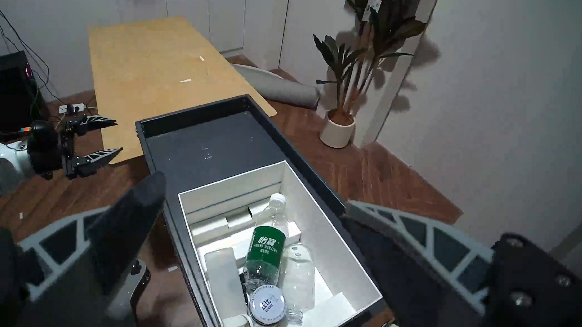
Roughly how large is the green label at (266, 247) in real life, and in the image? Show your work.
Actual span: about 6.1 cm
Endpoints: (263, 261), (271, 226)
Apparent span = sqrt((271 - 263)^2 + (261 - 226)^2) = 36 px
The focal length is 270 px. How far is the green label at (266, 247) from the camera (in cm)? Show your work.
Depth = focal length * actual span / apparent span = 270 * 6.1 / 36 = 45.8 cm
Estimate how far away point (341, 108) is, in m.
1.93
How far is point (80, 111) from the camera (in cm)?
211.1
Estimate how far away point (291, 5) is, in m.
2.50
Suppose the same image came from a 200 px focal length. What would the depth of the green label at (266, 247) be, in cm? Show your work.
Depth = focal length * actual span / apparent span = 200 * 6.1 / 36 = 33.9 cm
